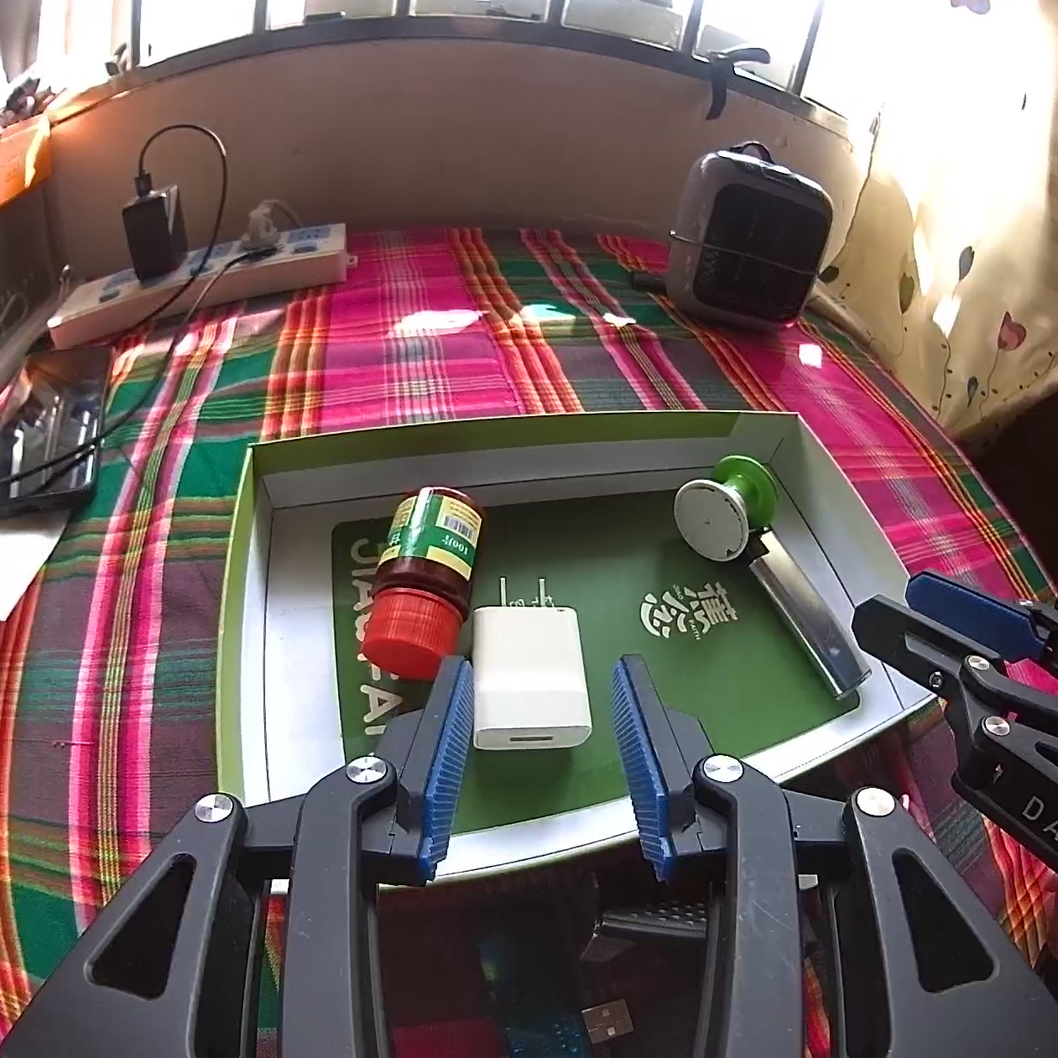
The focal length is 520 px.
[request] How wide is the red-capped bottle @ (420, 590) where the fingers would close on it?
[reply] About 2.8 centimetres.
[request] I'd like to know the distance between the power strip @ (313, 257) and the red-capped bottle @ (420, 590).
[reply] About 29.1 centimetres.
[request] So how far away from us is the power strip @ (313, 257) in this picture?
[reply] About 30.0 centimetres.
